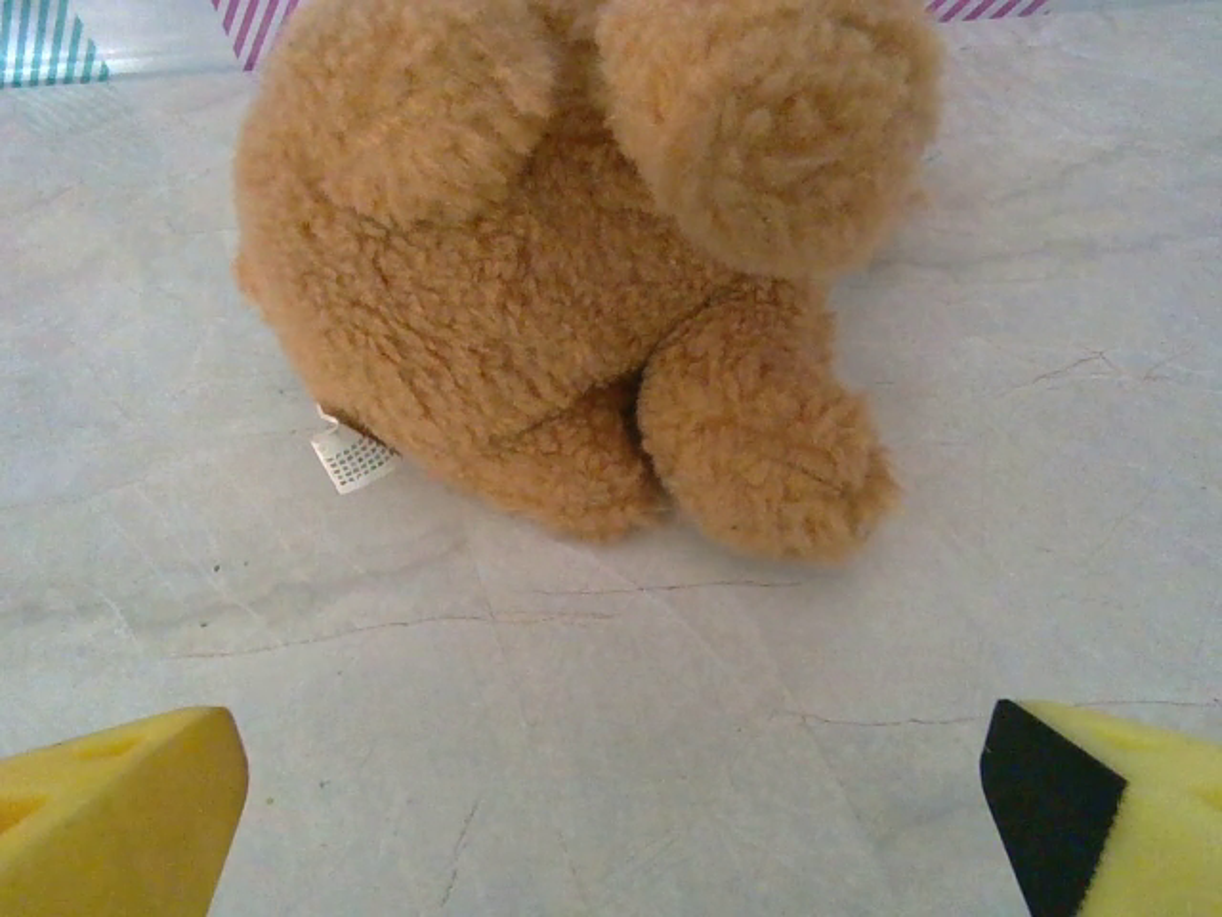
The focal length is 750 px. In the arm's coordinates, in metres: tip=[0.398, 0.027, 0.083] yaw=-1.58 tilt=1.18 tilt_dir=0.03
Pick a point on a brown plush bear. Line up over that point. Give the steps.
Brown plush bear: pixel (541, 224)
Going straight down, the gripper lands at: (650, 878)
Gap right in the image ≈ -0.011 m
Gap up in the image ≈ 0.092 m
Image right, in the arm's axes = (cos(yaw), sin(yaw)) = (cos(-1.58), sin(-1.58)) = (-0.009, -1.000)
Image up, in the arm's axes = (-sin(yaw), cos(yaw)) = (1.000, -0.009)
Move = gap right × image right + gap up × image up = -0.011 × (-0.009, -1.000) + 0.092 × (1.000, -0.009) = (0.092, 0.010) m
Target = tip + move = (0.398, 0.027) + (0.092, 0.010) = (0.490, 0.037) m
Length of the move = √(0.092² + 0.010²) = 0.093 m
Lined up before the move (within 0.02 m)? 0.093 ≥ 0.02, so no
